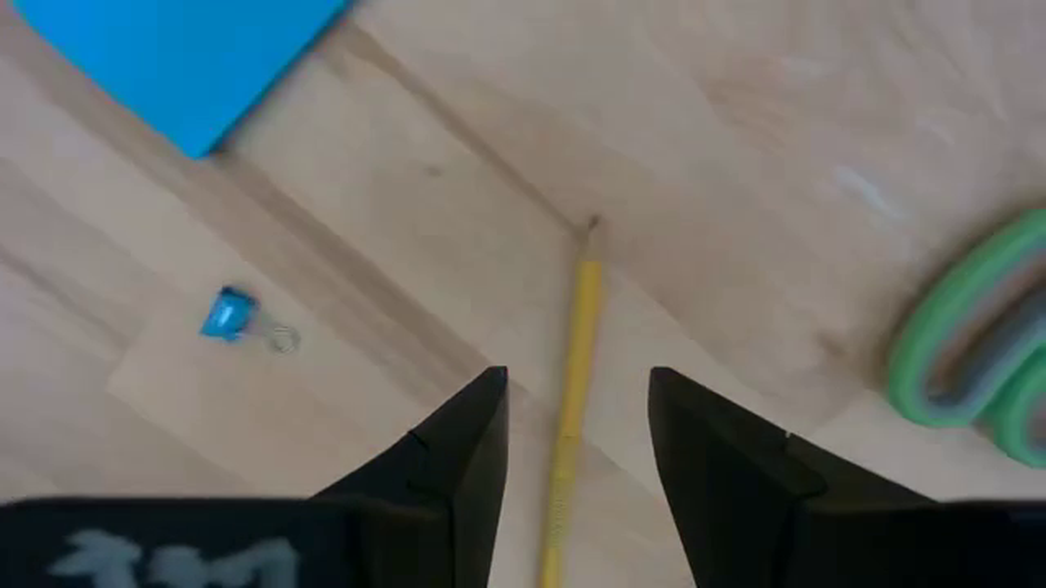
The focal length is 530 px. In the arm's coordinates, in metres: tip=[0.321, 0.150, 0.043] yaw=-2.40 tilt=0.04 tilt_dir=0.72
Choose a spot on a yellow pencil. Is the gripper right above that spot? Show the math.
Yellow pencil: at (571, 379)
Where the gripper would land: (567, 300)
Offset right in the picture: about 0.002 m
Offset up in the picture: about -0.025 m
Picture right, in the arm's axes = (cos(yaw), sin(yaw)) = (cos(-2.40), sin(-2.40)) = (-0.737, -0.675)
Picture up, in the arm's axes = (-sin(yaw), cos(yaw)) = (0.675, -0.737)
Move = offset right * picture right + offset up * picture up = 0.002 * (-0.737, -0.675) + (-0.025) * (0.675, -0.737) = (-0.018, 0.017) m
Target = tip + move = (0.321, 0.150) + (-0.018, 0.017) = (0.303, 0.167) m
Length of the move = sqrt((-0.018)^2 + 0.017^2) = 0.025 m
Lined up (within 0.02 m)? 0.025 >= 0.02, so no
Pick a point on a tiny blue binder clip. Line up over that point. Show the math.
Tiny blue binder clip: at (234, 314)
Where the gripper would land: (567, 300)
Offset right in the picture: about -0.098 m
Offset up in the picture: about -0.004 m
Picture right, in the arm's axes = (cos(yaw), sin(yaw)) = (cos(-2.40), sin(-2.40)) = (-0.737, -0.675)
Picture up, in the arm's axes = (-sin(yaw), cos(yaw)) = (0.675, -0.737)
Move = offset right * picture right + offset up * picture up = -0.098 * (-0.737, -0.675) + (-0.004) * (0.675, -0.737) = (0.070, 0.069) m
Target = tip + move = (0.321, 0.150) + (0.070, 0.069) = (0.391, 0.219) m
Length of the move = sqrt(0.070^2 + 0.069^2) = 0.098 m
Lined up to begin with (within 0.02 m)? 0.098 >= 0.02, so no
